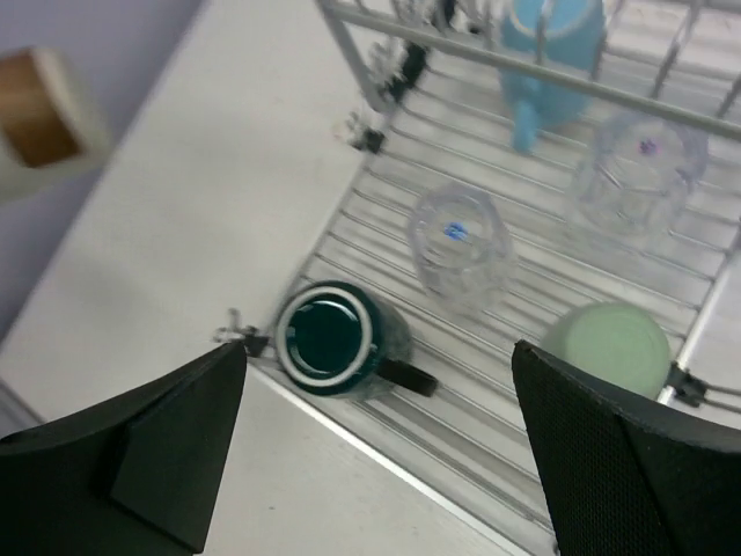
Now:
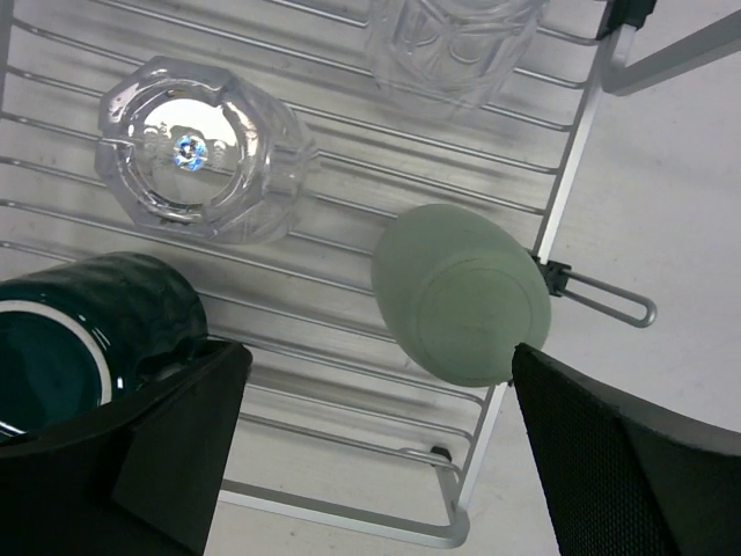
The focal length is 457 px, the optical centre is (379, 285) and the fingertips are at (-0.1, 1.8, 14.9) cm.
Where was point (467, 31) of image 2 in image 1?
[633, 191]
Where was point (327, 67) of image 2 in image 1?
[536, 215]
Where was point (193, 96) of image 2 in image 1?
[465, 204]
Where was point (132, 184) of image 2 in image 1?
[420, 241]
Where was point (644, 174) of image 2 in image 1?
out of view
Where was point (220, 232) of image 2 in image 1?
[453, 279]
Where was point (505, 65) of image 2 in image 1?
[660, 222]
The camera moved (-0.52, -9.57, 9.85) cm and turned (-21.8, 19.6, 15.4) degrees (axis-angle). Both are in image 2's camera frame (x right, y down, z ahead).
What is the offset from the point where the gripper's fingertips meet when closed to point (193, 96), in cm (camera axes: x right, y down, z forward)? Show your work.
In image 1: (465, 204)
Lens distortion: small
Without the rotation = (465, 204) rotated by (21.8, -19.6, -15.4) degrees = (252, -1)
Shift in y = -1 - 96 = -97 px
Pixels from centre = -1 - 285 = -286 px
Depth = (focal length × move down - pixels from centre × move ahead) / shift = (457 × (-9.57) - (-286) × 9.85) / (-97) = (-4373.49 - (-2817.1)) / (-97) = -1556.39 / (-97) = 16.0 cm
Right of the camera = (x - centre x) × depth / focal length = (193 - 379) × 16.0 / 457 = -6.5 cm
Down from the camera = (y - centre y) × depth / focal length = (96 - 285) × 16.0 / 457 = -6.6 cm
Offset = (right, down, depth) - fingertips = (-6.5, -6.6, 16.0) - (-0.1, 1.8, 14.9) = (-6.4, -8.4, 1.1) cm
Between the fingers? no
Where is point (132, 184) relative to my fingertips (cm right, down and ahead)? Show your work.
In image 1: (420, 241)
Lens distortion: small
Without the rotation = (420, 241) rotated by (21.8, -19.6, -15.4) degrees = (214, 56)
Shift in y = 56 - 184 = -128 px
Pixels from centre = 56 - 285 = -229 px
Depth = (focal length × move down - pixels from centre × move ahead) / shift = (457 × (-9.57) - (-229) × 9.85) / (-128) = (-4373.49 - (-2255.65)) / (-128) = -2117.84 / (-128) = 16.5 cm
Right of the camera = (x - centre x) × depth / focal length = (132 - 379) × 16.5 / 457 = -8.9 cm
Down from the camera = (y - centre y) × depth / focal length = (184 - 285) × 16.5 / 457 = -3.6 cm
Offset = (right, down, depth) - fingertips = (-8.9, -3.6, 16.5) - (-0.1, 1.8, 14.9) = (-8.8, -5.4, 1.6) cm
Between the fingers? no
